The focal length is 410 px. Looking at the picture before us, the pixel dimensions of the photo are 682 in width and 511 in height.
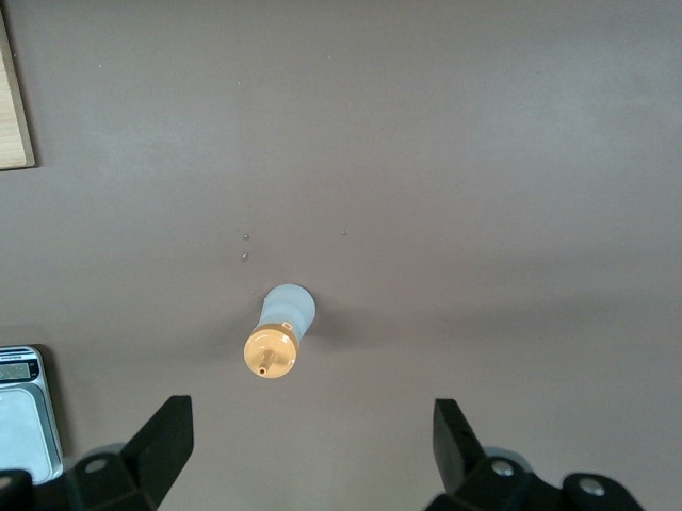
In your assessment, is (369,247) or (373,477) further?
(373,477)

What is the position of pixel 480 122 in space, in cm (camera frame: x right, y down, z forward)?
(17.6, -17.3, 52.8)

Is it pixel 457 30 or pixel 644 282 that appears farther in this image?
pixel 644 282

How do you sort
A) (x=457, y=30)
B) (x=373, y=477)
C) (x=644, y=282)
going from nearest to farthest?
(x=457, y=30), (x=644, y=282), (x=373, y=477)

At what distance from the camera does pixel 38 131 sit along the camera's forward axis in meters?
0.53

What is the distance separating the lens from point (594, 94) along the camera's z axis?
0.52m

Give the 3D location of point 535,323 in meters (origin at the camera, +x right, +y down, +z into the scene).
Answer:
(0.269, 0.093, 0.575)

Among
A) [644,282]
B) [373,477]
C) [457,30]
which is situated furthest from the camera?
[373,477]

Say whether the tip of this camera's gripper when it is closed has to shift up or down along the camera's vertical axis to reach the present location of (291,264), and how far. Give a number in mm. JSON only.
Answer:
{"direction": "up", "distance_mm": 50}

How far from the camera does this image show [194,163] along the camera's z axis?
0.54 m

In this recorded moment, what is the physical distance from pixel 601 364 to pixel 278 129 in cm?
55.7

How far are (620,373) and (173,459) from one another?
0.65 meters

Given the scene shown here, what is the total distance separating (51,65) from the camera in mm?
516

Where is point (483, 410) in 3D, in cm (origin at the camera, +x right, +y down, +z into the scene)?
(20.4, 22.4, 59.9)

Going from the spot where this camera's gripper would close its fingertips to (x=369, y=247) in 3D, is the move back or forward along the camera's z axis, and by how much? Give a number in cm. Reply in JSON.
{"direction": "forward", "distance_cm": 39.3}

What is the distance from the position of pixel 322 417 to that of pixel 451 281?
272 millimetres

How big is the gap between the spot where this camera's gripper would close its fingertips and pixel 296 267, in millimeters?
404

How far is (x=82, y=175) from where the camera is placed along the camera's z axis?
54.0 cm

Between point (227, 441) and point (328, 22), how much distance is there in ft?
1.94

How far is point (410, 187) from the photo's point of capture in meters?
0.54

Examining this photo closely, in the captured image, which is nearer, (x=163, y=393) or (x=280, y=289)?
(x=280, y=289)

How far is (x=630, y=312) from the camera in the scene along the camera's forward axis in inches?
22.55

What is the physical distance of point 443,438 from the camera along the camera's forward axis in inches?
5.24

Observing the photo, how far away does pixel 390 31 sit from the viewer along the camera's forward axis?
1.670 ft

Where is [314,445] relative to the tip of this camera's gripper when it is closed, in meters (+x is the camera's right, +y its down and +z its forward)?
(-0.032, 0.220, 0.445)

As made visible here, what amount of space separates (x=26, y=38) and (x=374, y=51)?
43.5 cm

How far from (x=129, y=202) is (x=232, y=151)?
15.6 centimetres
